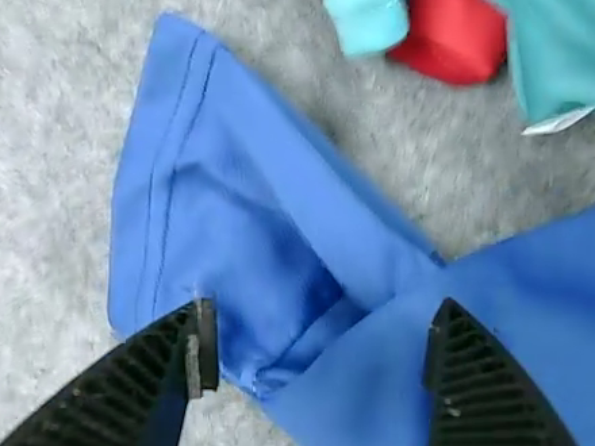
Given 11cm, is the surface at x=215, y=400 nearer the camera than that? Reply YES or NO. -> NO
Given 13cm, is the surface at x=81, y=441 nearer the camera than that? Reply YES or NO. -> YES
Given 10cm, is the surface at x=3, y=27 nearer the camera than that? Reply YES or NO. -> NO
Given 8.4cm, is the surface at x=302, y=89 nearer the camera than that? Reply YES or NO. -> NO
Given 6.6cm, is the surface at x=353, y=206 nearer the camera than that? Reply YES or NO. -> NO
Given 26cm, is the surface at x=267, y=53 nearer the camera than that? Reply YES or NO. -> YES
